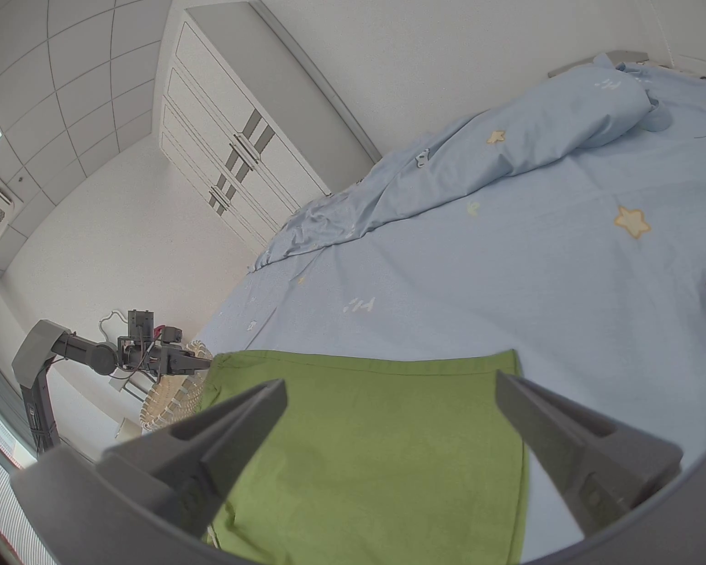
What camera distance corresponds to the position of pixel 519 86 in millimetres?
742

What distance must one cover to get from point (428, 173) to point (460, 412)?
1.358ft

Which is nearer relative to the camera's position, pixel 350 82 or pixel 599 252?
pixel 599 252

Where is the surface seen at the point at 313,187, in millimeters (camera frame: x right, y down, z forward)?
(-244, -555, 1331)

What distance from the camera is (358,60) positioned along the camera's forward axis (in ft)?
3.444

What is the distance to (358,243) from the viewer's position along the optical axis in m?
0.519

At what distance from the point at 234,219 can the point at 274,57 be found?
1.440m

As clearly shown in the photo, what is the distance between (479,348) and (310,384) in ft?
0.668

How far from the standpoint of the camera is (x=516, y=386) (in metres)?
0.072

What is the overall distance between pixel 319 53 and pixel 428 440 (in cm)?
183.1

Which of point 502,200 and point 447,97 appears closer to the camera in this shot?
point 502,200

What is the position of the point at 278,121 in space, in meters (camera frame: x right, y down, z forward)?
(-0.425, -0.850, 1.093)

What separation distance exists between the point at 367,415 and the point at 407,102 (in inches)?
59.55

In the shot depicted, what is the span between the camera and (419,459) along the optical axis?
5.67 inches

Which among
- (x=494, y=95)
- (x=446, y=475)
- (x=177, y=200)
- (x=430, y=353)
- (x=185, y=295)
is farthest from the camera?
(x=185, y=295)

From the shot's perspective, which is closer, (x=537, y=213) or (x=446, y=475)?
(x=446, y=475)

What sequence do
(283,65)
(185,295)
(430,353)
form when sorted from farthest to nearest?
(185,295), (283,65), (430,353)

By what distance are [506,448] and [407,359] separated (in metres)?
0.117

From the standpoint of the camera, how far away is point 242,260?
251.2 cm

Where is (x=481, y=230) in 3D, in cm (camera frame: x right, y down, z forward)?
(16.4, -6.5, 27.0)

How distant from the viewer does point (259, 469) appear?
0.233 m

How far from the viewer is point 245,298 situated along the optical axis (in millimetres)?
906

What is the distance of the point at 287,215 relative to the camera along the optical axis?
5.469 feet
